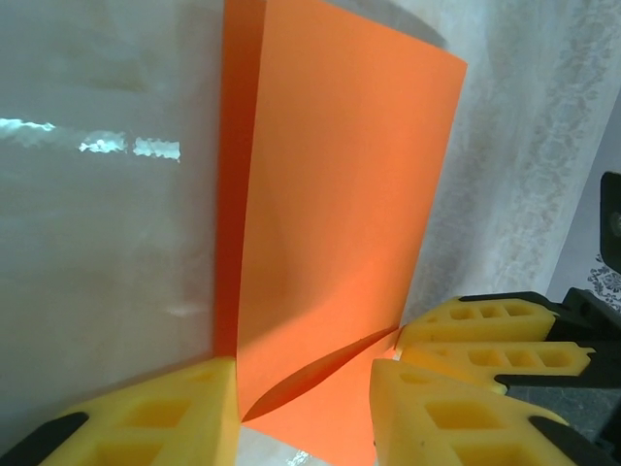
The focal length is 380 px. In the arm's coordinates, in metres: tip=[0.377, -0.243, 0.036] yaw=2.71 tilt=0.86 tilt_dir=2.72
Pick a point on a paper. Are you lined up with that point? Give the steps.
Paper: pixel (340, 104)
Going straight down, the gripper lands at: (267, 349)
Error right in the image ≈ 0.025 m
Error up in the image ≈ 0.060 m
Image right, in the arm's axes = (cos(yaw), sin(yaw)) = (cos(2.71), sin(2.71)) = (-0.908, 0.418)
Image up, in the arm's axes = (-sin(yaw), cos(yaw)) = (-0.418, -0.908)
Move = error right · image right + error up · image up = 0.025 · (-0.908, 0.418) + 0.060 · (-0.418, -0.908) = (-0.048, -0.044) m
Target = tip + move = (0.377, -0.243) + (-0.048, -0.044) = (0.329, -0.287) m
Distance to move = √((-0.048)² + (-0.044)²) = 0.065 m
Lined up (within 0.02 m)? 0.065 ≥ 0.02, so no
